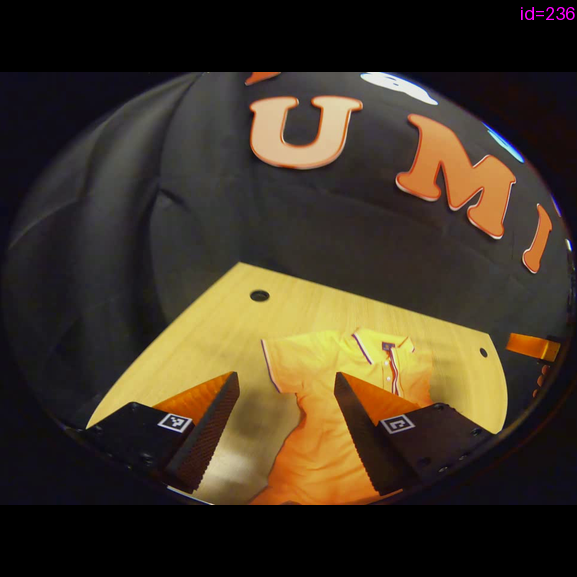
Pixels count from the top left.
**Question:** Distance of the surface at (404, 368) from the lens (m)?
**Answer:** 0.338

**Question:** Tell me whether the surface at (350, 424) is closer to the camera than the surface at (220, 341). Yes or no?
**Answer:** Yes

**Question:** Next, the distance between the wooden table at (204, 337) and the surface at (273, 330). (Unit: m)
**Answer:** 0.157

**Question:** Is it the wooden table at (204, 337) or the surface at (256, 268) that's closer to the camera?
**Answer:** wooden table at (204, 337)

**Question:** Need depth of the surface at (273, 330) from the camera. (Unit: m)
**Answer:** 0.428

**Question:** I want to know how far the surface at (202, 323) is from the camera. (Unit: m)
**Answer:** 0.411

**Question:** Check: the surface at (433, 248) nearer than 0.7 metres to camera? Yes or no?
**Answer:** Yes

